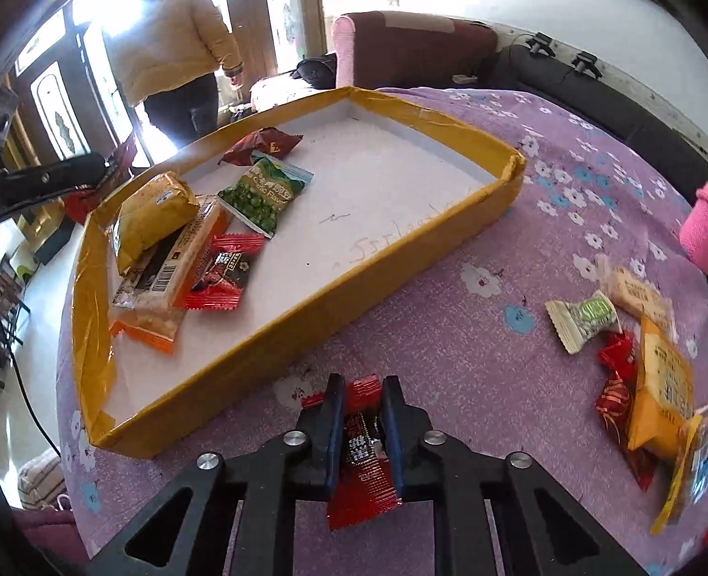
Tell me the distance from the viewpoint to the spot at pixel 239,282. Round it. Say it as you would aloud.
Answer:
Fifteen centimetres.
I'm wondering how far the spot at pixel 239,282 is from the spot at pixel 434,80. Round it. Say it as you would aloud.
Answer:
One hundred fifty-three centimetres.
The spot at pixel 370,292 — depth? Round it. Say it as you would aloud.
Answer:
Thirteen centimetres.
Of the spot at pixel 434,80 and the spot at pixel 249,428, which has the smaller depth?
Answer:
The spot at pixel 249,428.
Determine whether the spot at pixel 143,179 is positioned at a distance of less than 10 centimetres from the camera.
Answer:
No.
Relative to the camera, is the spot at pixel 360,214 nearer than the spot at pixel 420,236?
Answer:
No.
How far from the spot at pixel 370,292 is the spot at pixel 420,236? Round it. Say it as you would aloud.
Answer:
Three centimetres.
